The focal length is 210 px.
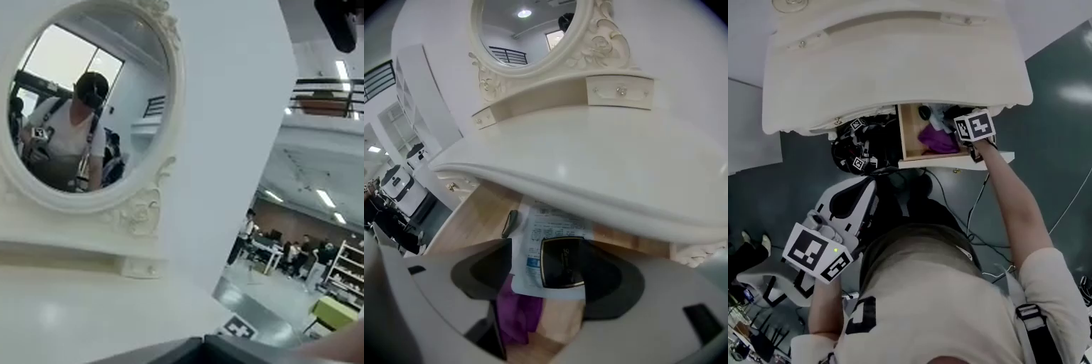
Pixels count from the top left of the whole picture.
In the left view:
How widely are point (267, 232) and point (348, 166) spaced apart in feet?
9.36

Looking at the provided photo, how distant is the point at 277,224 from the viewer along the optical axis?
5090 mm

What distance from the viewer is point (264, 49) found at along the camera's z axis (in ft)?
3.06

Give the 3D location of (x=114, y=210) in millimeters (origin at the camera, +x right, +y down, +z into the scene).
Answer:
(-217, 86, 661)

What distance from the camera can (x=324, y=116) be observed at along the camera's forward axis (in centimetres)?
256.1

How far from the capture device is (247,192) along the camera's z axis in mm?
1088

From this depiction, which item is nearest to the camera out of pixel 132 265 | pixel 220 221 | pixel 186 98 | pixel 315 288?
pixel 132 265

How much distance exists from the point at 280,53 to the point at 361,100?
242.4 centimetres

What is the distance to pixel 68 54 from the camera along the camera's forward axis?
535mm

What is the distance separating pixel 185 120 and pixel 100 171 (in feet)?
1.10

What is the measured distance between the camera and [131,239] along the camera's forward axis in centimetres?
70.9

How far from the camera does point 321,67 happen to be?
3.99 metres

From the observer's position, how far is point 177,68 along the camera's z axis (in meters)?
0.68

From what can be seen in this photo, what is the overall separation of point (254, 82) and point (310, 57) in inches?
178.29

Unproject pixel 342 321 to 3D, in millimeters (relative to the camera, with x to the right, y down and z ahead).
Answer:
(2303, 1887, 2043)

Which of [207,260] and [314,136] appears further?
[314,136]

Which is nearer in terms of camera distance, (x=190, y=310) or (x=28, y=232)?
(x=28, y=232)
